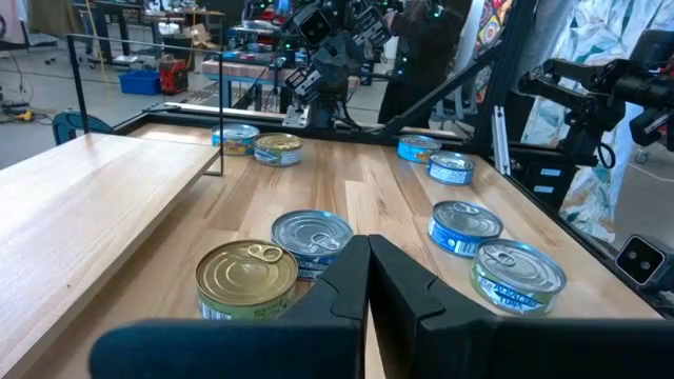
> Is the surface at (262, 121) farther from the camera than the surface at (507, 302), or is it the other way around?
the surface at (262, 121)
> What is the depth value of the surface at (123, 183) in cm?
38.2 cm
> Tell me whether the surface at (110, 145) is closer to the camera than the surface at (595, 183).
yes
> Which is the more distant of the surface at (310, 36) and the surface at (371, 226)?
the surface at (310, 36)
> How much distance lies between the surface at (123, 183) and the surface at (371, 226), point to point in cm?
29.6 cm
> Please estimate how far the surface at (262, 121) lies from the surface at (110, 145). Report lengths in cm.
35.9 cm
